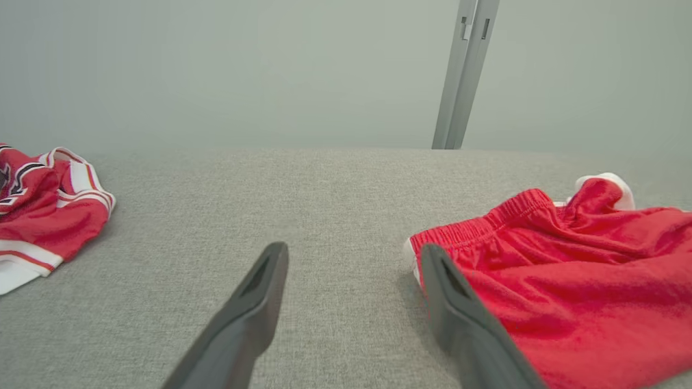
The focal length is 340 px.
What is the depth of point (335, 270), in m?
0.24
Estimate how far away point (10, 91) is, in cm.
63.3
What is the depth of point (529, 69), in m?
0.67
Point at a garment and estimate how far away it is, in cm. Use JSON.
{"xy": [631, 292], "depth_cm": 19.3}
